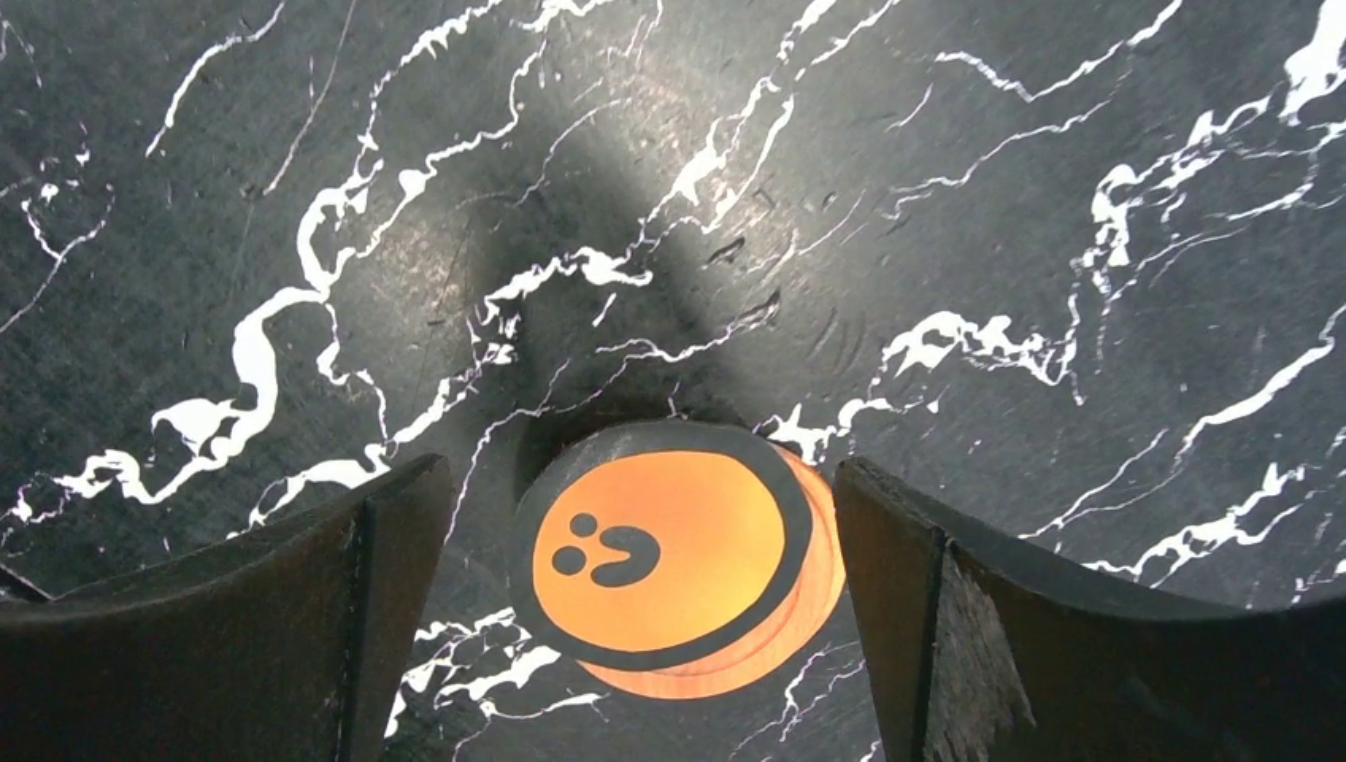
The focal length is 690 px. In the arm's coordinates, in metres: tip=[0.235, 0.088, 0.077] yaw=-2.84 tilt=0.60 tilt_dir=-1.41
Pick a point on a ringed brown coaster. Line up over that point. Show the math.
Ringed brown coaster: pixel (675, 580)
Spot straight below the gripper: (626, 385)
Gap right in the image ≈ 0.012 m
Gap up in the image ≈ -0.052 m
Image right, in the arm's axes = (cos(yaw), sin(yaw)) = (cos(-2.84), sin(-2.84)) = (-0.955, -0.297)
Image up, in the arm's axes = (-sin(yaw), cos(yaw)) = (0.297, -0.955)
Move = gap right × image right + gap up × image up = 0.012 × (-0.955, -0.297) + (-0.052) × (0.297, -0.955) = (-0.027, 0.046) m
New position = tip + move = (0.235, 0.088) + (-0.027, 0.046) = (0.208, 0.134) m
Distance to move = √((-0.027)² + 0.046²) = 0.053 m
Lined up to begin with (within 0.02 m)? 0.053 ≥ 0.02, so no
